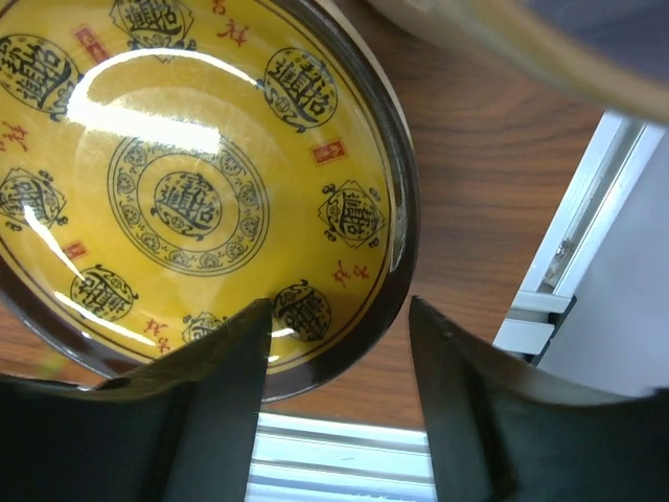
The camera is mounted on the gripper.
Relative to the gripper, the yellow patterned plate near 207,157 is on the left.
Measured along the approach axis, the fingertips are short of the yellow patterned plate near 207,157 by 24 mm.
